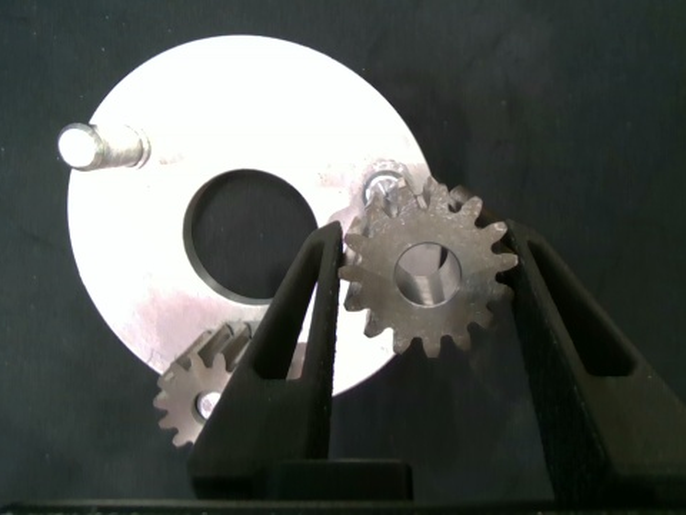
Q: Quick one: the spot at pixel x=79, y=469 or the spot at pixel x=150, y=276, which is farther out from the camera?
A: The spot at pixel x=79, y=469
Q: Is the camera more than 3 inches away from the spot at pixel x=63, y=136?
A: Yes
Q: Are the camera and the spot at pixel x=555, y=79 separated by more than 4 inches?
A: Yes
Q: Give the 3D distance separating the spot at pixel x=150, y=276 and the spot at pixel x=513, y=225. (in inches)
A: About 5.3 inches
